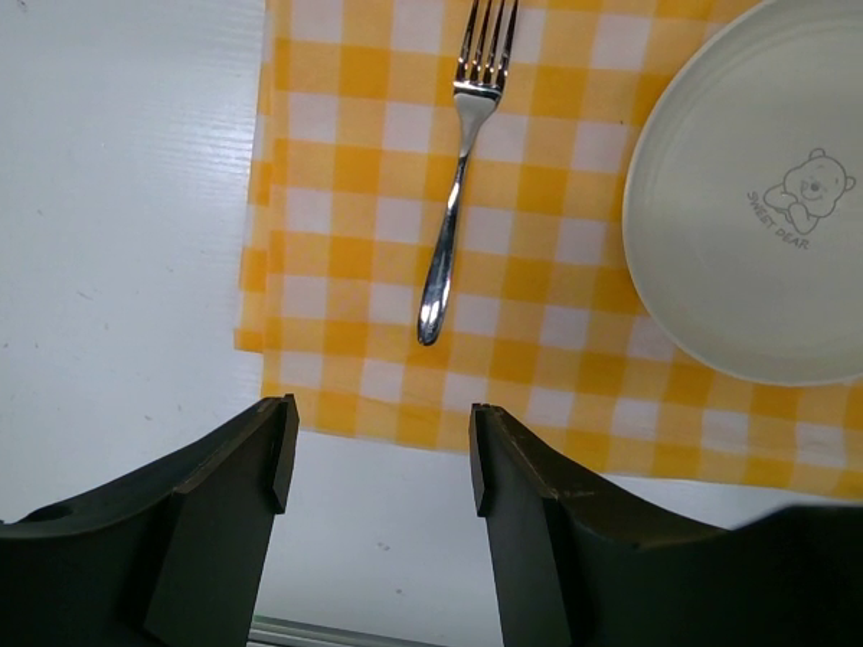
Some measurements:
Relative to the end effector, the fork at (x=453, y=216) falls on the right.
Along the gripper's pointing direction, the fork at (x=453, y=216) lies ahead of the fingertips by 17.9 cm.
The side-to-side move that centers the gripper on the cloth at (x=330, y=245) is 3.7 cm to the left.
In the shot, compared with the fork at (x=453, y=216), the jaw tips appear lower.
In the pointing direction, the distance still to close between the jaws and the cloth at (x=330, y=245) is 17.7 cm.
